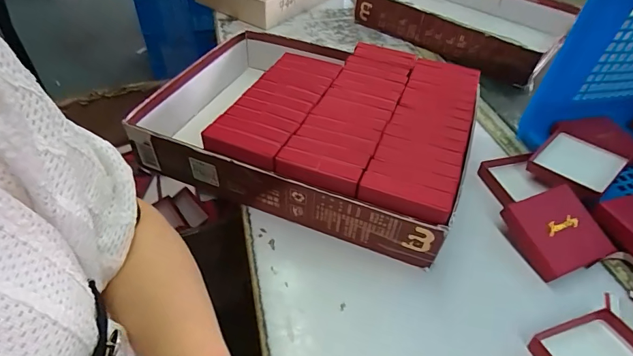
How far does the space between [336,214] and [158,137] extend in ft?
0.752

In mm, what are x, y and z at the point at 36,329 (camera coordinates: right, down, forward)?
(-128, 70, 177)

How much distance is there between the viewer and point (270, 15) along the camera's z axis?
888 millimetres

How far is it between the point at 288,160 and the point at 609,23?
0.423 m

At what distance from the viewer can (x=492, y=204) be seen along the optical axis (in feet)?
1.571

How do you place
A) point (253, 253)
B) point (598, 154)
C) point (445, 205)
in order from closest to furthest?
point (445, 205) → point (253, 253) → point (598, 154)

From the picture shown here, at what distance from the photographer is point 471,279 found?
426 millimetres

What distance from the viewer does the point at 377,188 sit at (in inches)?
15.21

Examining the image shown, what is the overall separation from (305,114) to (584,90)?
1.293 feet

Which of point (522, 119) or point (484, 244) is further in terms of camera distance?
point (522, 119)

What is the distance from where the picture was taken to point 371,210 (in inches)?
15.54

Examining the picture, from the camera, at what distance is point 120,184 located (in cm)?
28.4

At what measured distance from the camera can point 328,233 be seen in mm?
452

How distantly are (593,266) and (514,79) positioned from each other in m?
0.389

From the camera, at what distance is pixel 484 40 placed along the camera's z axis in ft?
2.376

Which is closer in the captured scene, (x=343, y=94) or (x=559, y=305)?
(x=559, y=305)

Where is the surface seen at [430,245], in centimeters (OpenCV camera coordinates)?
(11.8, 6.9, 39.6)

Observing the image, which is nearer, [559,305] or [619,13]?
[559,305]

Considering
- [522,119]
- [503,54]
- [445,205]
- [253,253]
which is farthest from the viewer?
[503,54]

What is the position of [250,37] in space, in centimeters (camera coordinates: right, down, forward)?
(-11.8, -25.0, 68.9)

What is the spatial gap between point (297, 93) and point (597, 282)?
0.405m

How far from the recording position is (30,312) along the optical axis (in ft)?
0.576

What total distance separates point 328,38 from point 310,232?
0.522 metres
